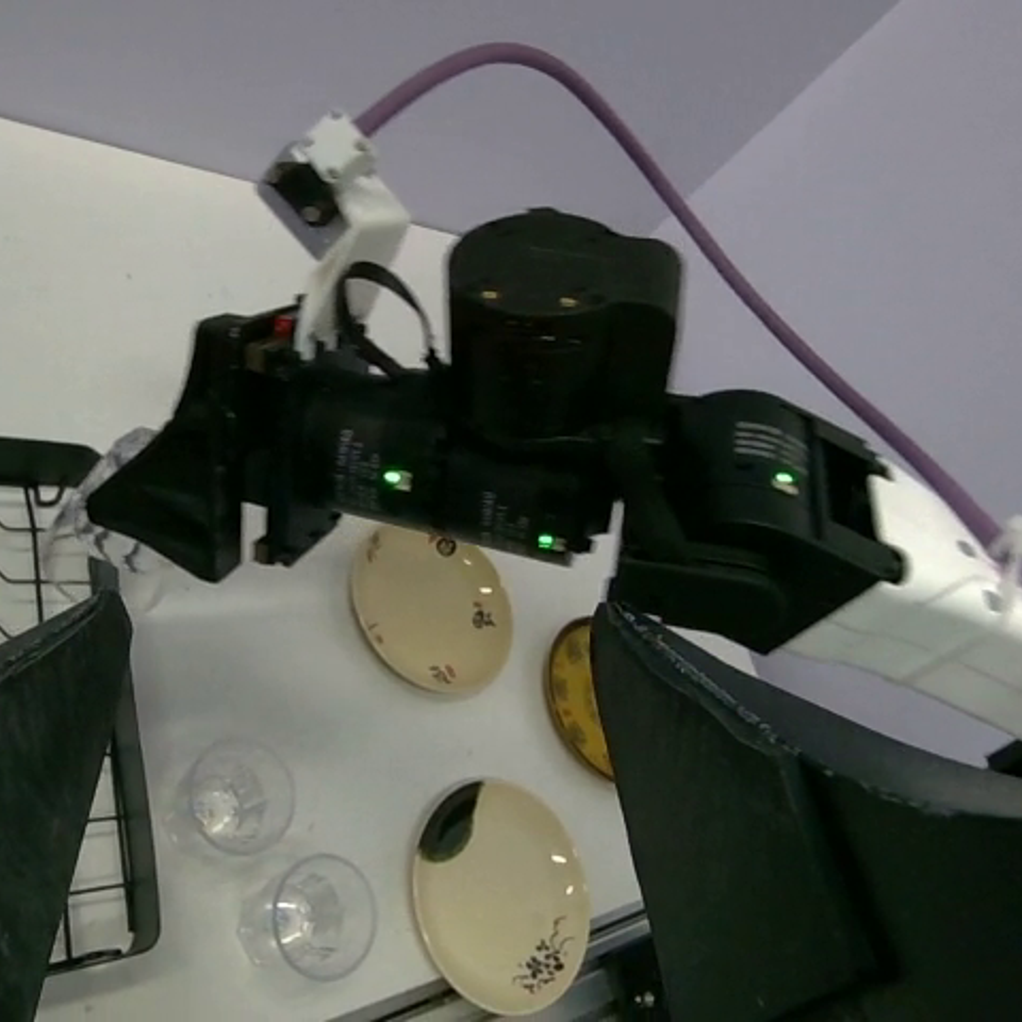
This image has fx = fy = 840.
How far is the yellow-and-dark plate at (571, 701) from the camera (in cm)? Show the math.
Physical size ≈ 11.4 cm
Edges: (562, 630), (583, 762)
Apparent size = √((583 - 562)² + (762 - 630)²) = 134 px
Distance from the camera = focal length × physical size / apparent size = 840 × 11.4 / 134 = 71.5 cm
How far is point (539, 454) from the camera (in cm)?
27.5
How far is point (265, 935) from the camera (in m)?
0.49
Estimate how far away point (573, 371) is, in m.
0.24
